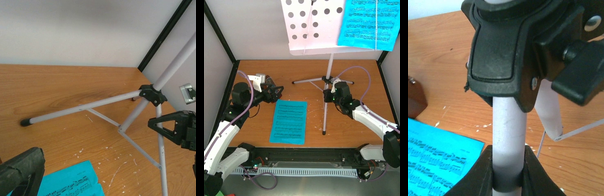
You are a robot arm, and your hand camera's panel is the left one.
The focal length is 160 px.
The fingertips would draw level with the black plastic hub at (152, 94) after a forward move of 9.9 inches.
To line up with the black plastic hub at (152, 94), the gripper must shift right.
